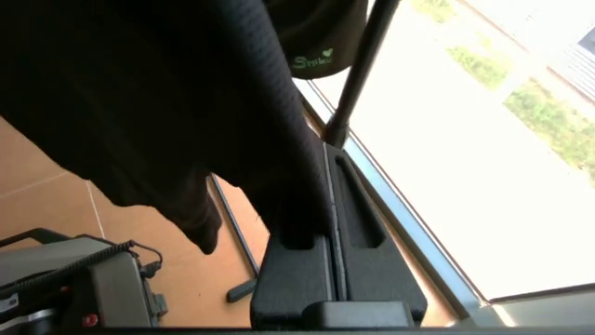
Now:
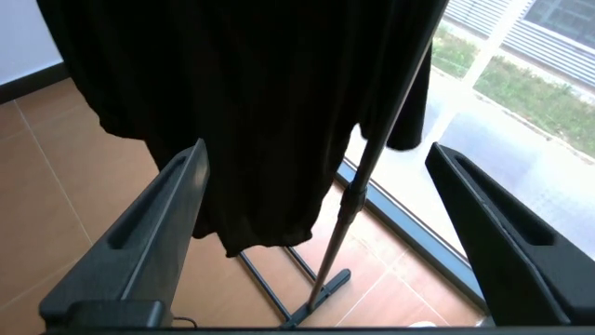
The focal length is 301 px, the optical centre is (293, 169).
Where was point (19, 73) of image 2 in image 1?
out of view
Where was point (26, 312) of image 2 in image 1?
out of view
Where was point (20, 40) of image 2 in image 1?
out of view
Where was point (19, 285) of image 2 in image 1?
out of view
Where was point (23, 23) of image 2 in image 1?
out of view
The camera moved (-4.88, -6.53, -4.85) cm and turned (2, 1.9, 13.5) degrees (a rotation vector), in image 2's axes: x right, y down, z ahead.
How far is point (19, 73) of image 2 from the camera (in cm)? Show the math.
Same point in image 1: out of view, so can't triangulate
Estimated depth ≈ 153.9 cm
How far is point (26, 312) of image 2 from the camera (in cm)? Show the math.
Same point in image 1: out of view, so can't triangulate
Estimated depth ≈ 100.6 cm
